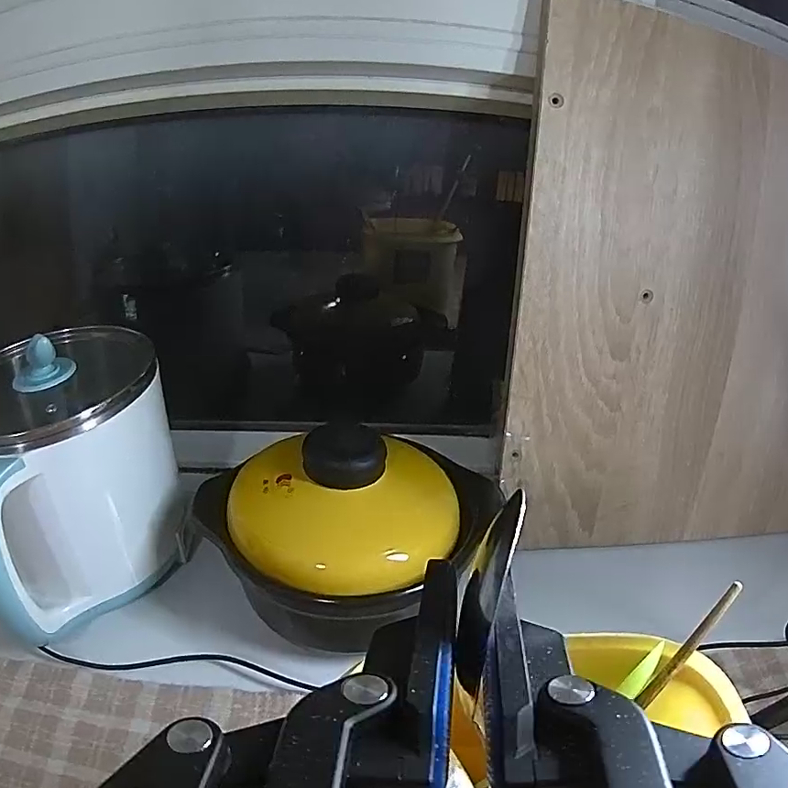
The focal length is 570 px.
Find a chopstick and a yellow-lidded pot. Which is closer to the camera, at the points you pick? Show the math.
Chopstick: at (655, 686), depth ≈ 17.9 cm
Yellow-lidded pot: at (339, 508), depth ≈ 30.2 cm
Compare the depths: 17.9 < 30.2
Answer: chopstick
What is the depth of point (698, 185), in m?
0.332
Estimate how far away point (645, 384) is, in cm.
38.8
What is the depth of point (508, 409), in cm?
38.1
